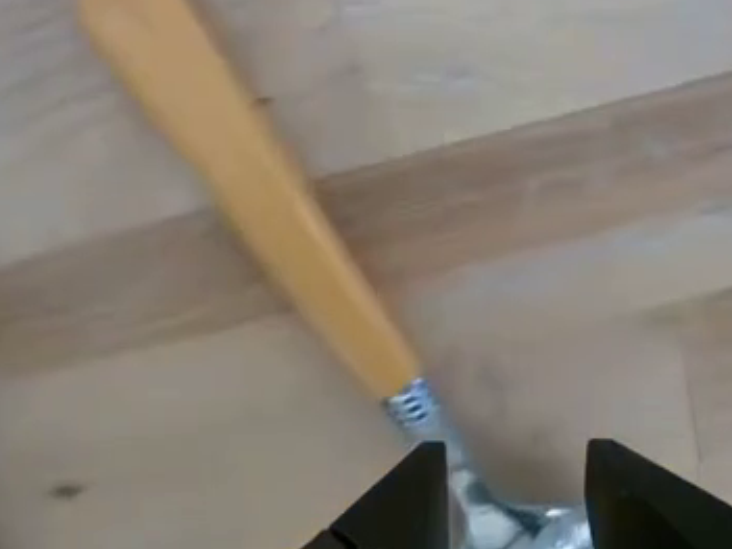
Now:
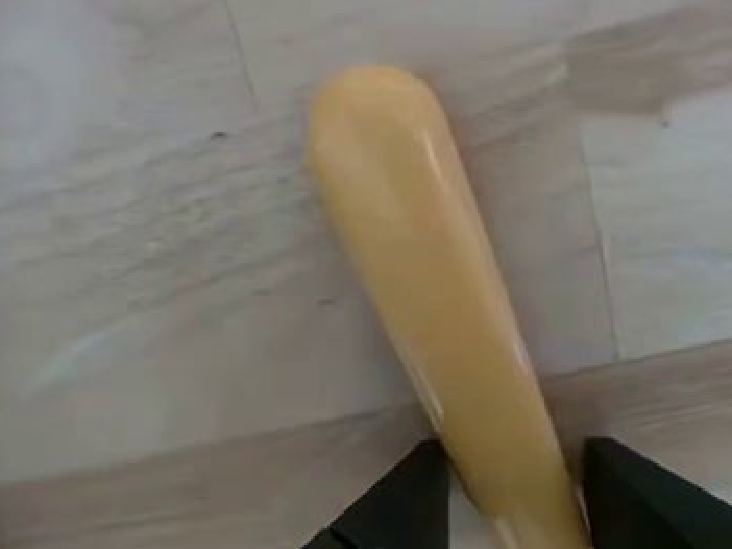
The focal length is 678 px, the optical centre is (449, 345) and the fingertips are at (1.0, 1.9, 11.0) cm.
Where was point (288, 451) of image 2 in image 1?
[144, 245]
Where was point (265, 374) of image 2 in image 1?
[118, 183]
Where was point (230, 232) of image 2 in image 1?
[75, 66]
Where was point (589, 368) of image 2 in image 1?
[366, 166]
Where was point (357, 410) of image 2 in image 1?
[193, 207]
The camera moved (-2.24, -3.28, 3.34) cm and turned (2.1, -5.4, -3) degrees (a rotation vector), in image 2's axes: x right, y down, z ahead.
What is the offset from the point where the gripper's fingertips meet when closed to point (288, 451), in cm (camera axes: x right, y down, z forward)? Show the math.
In image 1: (144, 245)
Lens distortion: small
Without the rotation = (144, 245) rotated by (-2.1, 5.4, 3) degrees = (224, 260)
Parallax in y = 260 - 451 = -191 px
Pixels from centre = 260 - 345 = -85 px
Depth = (focal length * move down - pixels from centre * move ahead) / parallax = (678 * (-3.28) - (-85) * 3.34) / (-191) = (-2223.84 - (-283.9)) / (-191) = -1939.94 / (-191) = 10.2 cm
Right of the camera = (x - centre x) * depth / focal length = (288 - 449) * 10.2 / 678 = -2.4 cm
Down from the camera = (y - centre y) * depth / focal length = (451 - 345) * 10.2 / 678 = 1.6 cm
Offset = (right, down, depth) - fingertips = (-2.4, 1.6, 10.2) - (1.0, 1.9, 11.0) = (-3.4, -0.3, -0.8) cm
If I closed now, would that point be between the fingertips? maybe
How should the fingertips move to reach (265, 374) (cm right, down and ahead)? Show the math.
In image 1: (118, 183)
Lens distortion: small
Without the rotation = (118, 183) rotated by (-2.1, 5.4, 3) degrees = (204, 200)
Parallax in y = 200 - 374 = -174 px
Pixels from centre = 200 - 345 = -145 px
Depth = (focal length * move down - pixels from centre * move ahead) / parallax = (678 * (-3.28) - (-145) * 3.34) / (-174) = (-2223.84 - (-484.3)) / (-174) = -1739.54 / (-174) = 10.0 cm
Right of the camera = (x - centre x) * depth / focal length = (265 - 449) * 10.0 / 678 = -2.7 cm
Down from the camera = (y - centre y) * depth / focal length = (374 - 345) * 10.0 / 678 = 0.4 cm
Offset = (right, down, depth) - fingertips = (-2.7, 0.4, 10.0) - (1.0, 1.9, 11.0) = (-3.7, -1.5, -1.0) cm
If I closed now, would that point be between the fingertips? maybe
